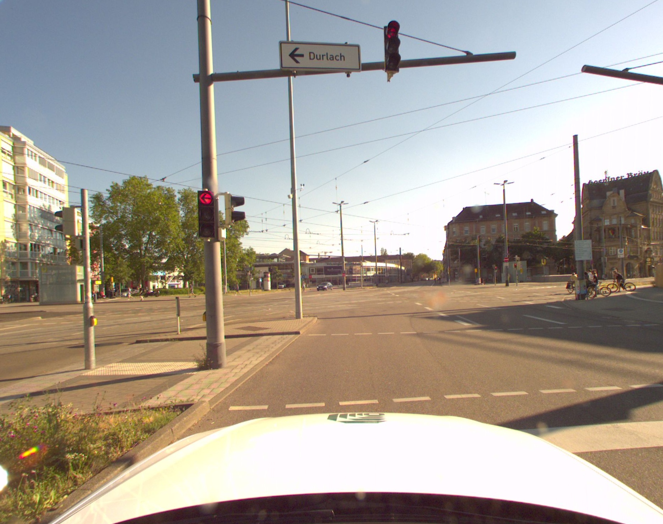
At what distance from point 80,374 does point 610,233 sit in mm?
98216

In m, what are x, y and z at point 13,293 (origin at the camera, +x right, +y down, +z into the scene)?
(-44.22, 4.38, 51.43)

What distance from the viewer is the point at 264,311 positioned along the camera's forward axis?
19701mm

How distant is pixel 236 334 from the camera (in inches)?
404

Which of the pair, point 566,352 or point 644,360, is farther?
point 566,352

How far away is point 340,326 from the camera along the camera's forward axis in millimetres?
12092

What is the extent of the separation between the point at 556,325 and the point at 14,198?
67910mm

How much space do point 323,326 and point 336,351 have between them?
4476 millimetres

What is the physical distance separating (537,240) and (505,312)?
2690 inches

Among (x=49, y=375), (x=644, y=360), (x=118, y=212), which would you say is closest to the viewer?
(x=644, y=360)

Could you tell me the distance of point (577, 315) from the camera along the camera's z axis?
13.9 m

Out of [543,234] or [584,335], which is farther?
[543,234]

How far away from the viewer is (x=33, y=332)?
13898 millimetres

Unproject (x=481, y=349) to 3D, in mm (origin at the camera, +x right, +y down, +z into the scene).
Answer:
(3337, 1911, 7448)

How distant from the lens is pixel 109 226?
65.1 metres

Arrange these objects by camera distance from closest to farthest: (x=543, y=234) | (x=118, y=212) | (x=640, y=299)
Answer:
1. (x=640, y=299)
2. (x=118, y=212)
3. (x=543, y=234)

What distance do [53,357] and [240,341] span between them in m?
4.27

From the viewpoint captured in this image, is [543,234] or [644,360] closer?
[644,360]

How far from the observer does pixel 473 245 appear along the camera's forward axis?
7698 centimetres

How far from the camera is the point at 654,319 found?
12.0m

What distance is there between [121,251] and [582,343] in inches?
2562

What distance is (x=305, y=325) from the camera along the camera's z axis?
11511 mm

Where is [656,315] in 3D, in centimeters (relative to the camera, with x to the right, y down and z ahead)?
(1273, 204, 1280)
